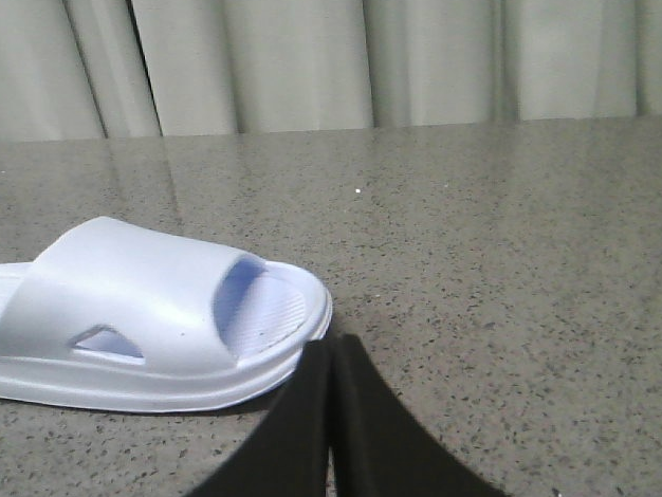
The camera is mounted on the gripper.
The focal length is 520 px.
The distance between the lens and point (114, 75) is 620 millimetres.
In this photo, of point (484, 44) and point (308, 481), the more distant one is point (484, 44).
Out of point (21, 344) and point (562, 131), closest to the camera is point (21, 344).
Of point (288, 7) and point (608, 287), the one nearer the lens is point (608, 287).
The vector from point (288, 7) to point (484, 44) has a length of 222 millimetres.
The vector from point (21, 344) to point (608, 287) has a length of 283 millimetres.
